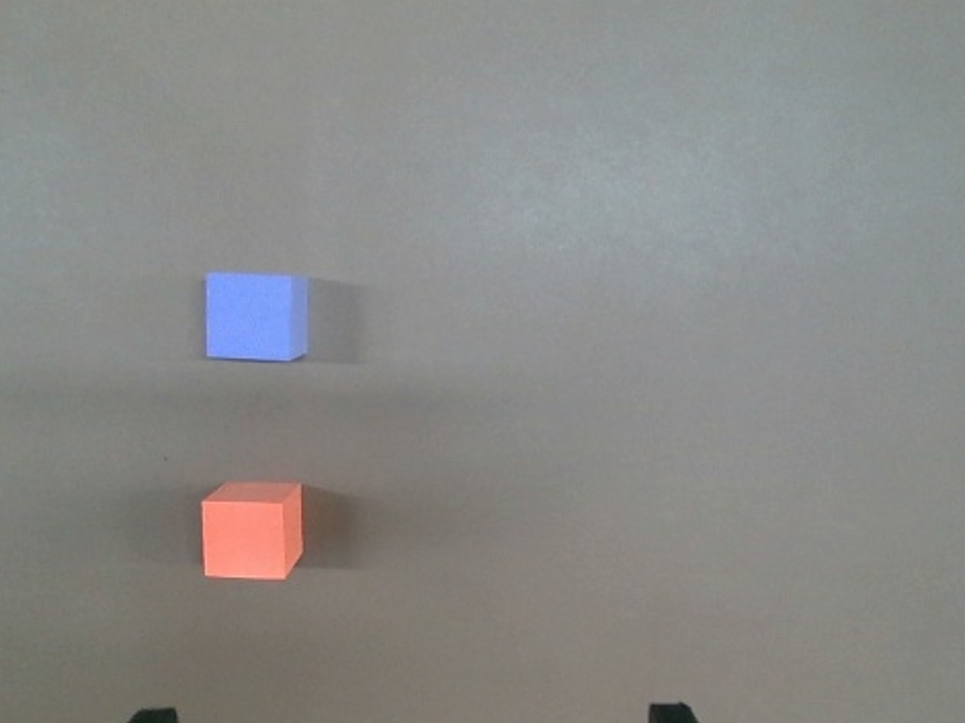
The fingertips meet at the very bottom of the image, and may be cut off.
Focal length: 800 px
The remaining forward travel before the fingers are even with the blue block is 41 centimeters.
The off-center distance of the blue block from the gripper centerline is 14 centimeters to the left.
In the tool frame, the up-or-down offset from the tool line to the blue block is 10 centimeters up.
